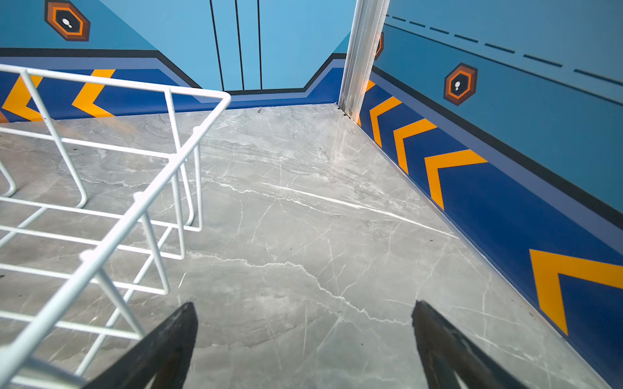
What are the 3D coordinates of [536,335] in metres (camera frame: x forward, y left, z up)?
(0.178, -0.190, -0.112)

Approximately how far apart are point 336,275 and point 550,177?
0.764 feet

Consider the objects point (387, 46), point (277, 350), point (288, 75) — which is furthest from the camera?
point (288, 75)

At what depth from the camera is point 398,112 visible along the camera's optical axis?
39.0cm

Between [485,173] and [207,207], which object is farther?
[485,173]

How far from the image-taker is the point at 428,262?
0.216 meters

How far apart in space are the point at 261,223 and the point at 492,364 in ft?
0.638

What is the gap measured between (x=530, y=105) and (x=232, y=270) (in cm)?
33.0

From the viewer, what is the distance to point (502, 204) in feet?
0.850

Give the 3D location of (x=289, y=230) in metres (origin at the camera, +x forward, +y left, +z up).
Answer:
(0.226, 0.015, -0.040)

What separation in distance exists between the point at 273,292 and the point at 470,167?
0.944ft

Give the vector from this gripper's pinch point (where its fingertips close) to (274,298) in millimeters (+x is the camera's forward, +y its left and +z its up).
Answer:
(84, 22, -33)

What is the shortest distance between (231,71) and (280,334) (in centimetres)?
40.3

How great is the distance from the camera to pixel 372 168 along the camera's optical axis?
0.315 m

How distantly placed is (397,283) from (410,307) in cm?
1.9

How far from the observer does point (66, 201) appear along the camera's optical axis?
22.4 cm

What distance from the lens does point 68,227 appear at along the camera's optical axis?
0.669 ft

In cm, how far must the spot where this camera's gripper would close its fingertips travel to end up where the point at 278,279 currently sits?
10.0

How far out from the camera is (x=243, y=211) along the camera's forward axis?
9.37 inches

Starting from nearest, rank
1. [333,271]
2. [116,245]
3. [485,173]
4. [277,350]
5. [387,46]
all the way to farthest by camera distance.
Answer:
[116,245] → [277,350] → [333,271] → [485,173] → [387,46]

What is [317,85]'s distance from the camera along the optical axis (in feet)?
1.552

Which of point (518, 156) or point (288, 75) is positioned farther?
point (288, 75)

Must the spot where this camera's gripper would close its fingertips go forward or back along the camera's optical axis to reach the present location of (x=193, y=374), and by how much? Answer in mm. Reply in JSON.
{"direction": "forward", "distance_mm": 47}

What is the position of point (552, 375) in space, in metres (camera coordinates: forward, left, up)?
(0.160, -0.182, -0.128)

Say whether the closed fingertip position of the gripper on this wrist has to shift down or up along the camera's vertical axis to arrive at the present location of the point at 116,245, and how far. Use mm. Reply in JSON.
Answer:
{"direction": "up", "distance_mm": 33}

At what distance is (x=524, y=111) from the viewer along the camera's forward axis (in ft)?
0.751

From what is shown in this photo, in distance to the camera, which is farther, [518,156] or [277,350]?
[518,156]
